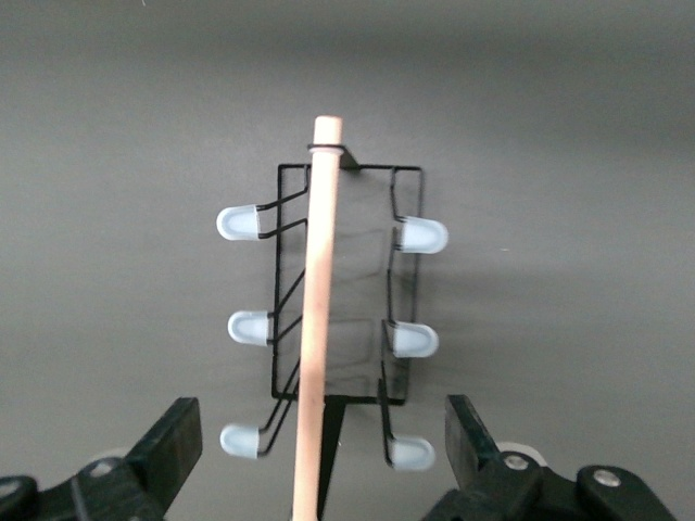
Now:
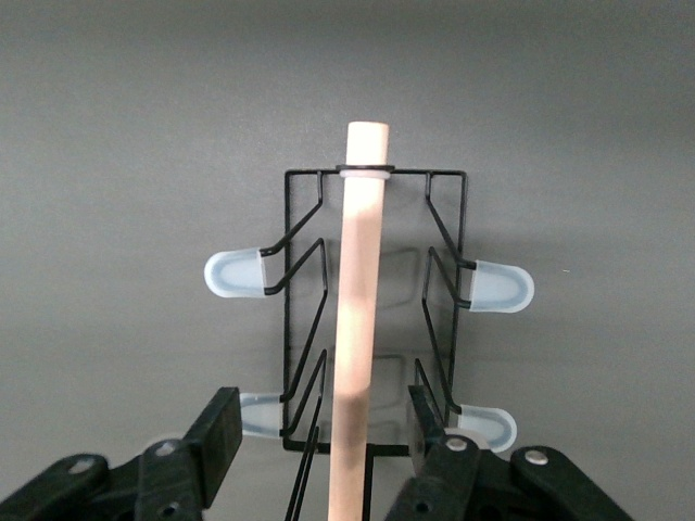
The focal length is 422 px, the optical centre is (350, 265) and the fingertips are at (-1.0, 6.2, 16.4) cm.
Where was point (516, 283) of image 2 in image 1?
[434, 232]
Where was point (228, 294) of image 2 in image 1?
[232, 238]
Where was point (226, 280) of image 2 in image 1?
[231, 227]
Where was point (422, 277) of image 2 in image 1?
[388, 252]
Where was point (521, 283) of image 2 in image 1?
[437, 231]
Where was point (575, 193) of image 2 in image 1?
[510, 186]
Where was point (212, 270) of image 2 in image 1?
[222, 220]
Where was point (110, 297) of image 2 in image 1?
[131, 268]
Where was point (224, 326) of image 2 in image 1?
[225, 292]
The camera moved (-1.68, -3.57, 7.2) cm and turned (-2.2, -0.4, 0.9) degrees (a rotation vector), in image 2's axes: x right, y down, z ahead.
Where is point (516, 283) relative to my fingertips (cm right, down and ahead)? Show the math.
Match in image 1: (434, 232)
Lens distortion: small
With the camera's turn undone = (434, 232) rotated by (2.2, 0.4, -0.9) degrees = (437, 214)
Parallax in x = 437 - 516 = -79 px
Pixels from centre = 437 - 350 = 87 px
Depth = (focal length * move right - pixels from centre * move ahead) / parallax = (422 * (-1.68) - 87 * 7.2) / (-79) = (-708.96 - 626.4) / (-79) = -1335.36 / (-79) = 16.9 cm
Right of the camera = (x - centre x) * depth / focal length = (516 - 350) * 16.9 / 422 = 6.6 cm
Down from the camera = (y - centre y) * depth / focal length = (283 - 265) * 16.9 / 422 = 0.7 cm
Offset = (right, down, depth) - fingertips = (6.6, 0.7, 16.9) - (-1.0, 6.2, 16.4) = (7.6, -5.5, 0.5) cm
Between the fingers? no
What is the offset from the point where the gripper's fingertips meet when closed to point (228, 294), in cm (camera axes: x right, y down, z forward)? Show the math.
Match in image 1: (232, 238)
Lens distortion: small
With the camera's turn undone = (232, 238) rotated by (2.2, 0.4, -0.9) degrees = (234, 224)
Parallax in y = 224 - 294 = -70 px
Pixels from centre = 224 - 265 = -41 px
Depth = (focal length * move down - pixels from centre * move ahead) / parallax = (422 * (-3.57) - (-41) * 7.2) / (-70) = (-1506.54 - (-295.2)) / (-70) = -1211.34 / (-70) = 17.3 cm
Right of the camera = (x - centre x) * depth / focal length = (228 - 350) * 17.3 / 422 = -5.0 cm
Down from the camera = (y - centre y) * depth / focal length = (294 - 265) * 17.3 / 422 = 1.2 cm
Offset = (right, down, depth) - fingertips = (-5.0, 1.2, 17.3) - (-1.0, 6.2, 16.4) = (-4.0, -5.0, 0.9) cm
Between the fingers? no
